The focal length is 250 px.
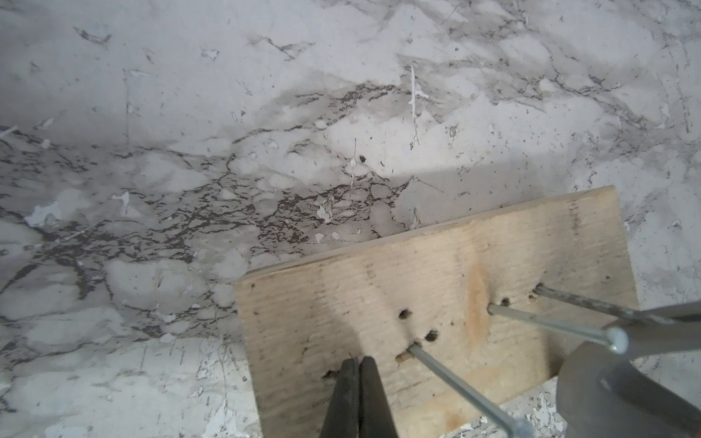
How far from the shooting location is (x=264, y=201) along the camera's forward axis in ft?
0.402

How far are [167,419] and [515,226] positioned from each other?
0.171 meters

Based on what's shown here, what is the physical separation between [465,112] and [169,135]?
0.156m

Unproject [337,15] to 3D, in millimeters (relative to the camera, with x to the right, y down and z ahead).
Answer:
(-7, -99, 135)

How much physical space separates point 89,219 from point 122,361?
5.7 cm

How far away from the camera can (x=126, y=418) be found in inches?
4.16

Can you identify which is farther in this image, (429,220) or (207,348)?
(429,220)

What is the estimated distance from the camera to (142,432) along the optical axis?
4.20 inches

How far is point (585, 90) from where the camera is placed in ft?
0.585

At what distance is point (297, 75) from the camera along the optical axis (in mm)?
129

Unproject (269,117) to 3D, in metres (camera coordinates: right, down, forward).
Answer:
(-0.039, -0.046, 0.125)

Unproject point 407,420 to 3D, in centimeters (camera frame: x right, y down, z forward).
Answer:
(2.1, 6.9, 9.2)

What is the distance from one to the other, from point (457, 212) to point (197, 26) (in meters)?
0.157

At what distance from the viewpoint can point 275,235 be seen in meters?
0.123

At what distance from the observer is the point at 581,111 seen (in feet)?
0.579

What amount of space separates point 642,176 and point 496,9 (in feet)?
0.523

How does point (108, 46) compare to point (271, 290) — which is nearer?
point (271, 290)

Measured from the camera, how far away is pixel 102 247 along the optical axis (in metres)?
0.106

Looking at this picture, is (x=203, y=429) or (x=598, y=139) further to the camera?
(x=598, y=139)

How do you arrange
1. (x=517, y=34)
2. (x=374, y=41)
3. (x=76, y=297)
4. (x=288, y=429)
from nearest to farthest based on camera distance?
(x=288, y=429) → (x=76, y=297) → (x=374, y=41) → (x=517, y=34)

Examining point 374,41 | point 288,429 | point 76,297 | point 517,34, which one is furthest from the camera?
point 517,34

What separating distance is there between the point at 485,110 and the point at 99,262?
208mm

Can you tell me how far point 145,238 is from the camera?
0.110 metres
